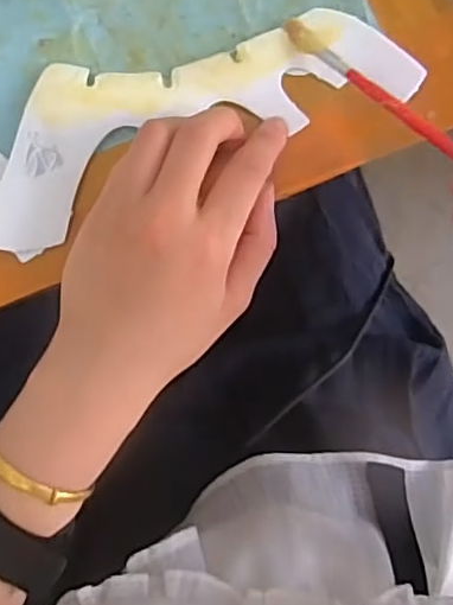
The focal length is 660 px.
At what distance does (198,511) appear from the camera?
17.04 inches

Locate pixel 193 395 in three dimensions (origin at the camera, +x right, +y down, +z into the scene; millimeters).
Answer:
(-26, 68, 524)

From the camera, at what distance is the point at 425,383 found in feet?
1.66

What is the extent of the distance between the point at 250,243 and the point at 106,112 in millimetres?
95

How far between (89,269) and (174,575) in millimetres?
179

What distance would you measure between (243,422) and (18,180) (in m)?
0.28

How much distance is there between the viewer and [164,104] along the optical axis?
12.25 inches

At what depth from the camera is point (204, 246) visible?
0.908 ft

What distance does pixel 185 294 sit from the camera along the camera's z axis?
0.28 metres

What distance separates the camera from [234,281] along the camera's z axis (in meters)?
0.30

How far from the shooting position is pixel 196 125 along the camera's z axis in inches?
10.89

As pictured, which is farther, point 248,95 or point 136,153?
point 248,95

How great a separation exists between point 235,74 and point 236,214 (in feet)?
0.26

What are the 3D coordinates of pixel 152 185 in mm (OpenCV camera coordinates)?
(-32, -50, 276)

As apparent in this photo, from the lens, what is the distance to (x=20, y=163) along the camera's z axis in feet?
1.01

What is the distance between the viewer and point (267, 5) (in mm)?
318

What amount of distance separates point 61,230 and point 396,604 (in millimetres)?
252

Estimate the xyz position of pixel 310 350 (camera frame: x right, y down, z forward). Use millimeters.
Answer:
(61, 32, 501)

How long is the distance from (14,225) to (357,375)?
0.29 m
